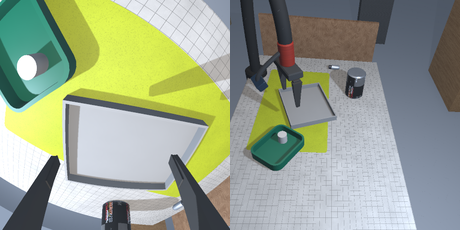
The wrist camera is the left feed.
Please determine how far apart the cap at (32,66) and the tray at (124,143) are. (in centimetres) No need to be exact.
17 cm
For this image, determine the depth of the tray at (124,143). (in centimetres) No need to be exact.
21 cm
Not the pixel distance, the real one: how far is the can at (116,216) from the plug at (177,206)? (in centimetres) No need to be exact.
20 cm
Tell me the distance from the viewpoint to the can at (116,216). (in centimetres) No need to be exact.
26 cm
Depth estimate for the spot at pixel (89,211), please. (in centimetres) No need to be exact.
35 cm
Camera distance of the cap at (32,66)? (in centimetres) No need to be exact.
13 cm
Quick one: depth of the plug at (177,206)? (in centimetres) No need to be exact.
32 cm
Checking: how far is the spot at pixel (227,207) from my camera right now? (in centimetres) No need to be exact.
32 cm
